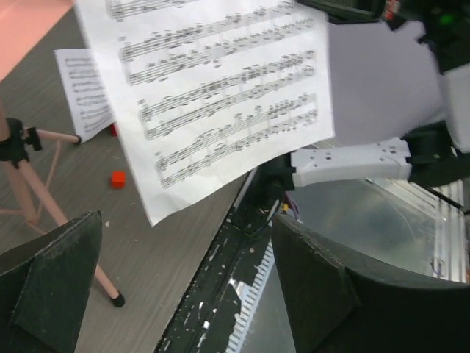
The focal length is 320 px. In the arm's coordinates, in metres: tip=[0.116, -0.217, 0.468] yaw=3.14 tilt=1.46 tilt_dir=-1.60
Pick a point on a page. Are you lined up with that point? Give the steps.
Page: pixel (211, 65)
Spot straight below the gripper: (117, 339)
Error right in the image ≈ 0.024 m
Error up in the image ≈ 0.139 m
Image right, in the arm's axes = (cos(yaw), sin(yaw)) = (cos(3.14), sin(3.14)) = (-1.000, 0.002)
Image up, in the arm's axes = (-sin(yaw), cos(yaw)) = (-0.002, -1.000)
Move = error right × image right + error up × image up = 0.024 × (-1.000, 0.002) + 0.139 × (-0.002, -1.000) = (-0.024, -0.139) m
Target = tip + move = (0.116, -0.217) + (-0.024, -0.139) = (0.092, -0.356) m
Distance to move = √((-0.024)² + (-0.139)²) = 0.141 m
Lined up (within 0.02 m)? 0.141 ≥ 0.02, so no
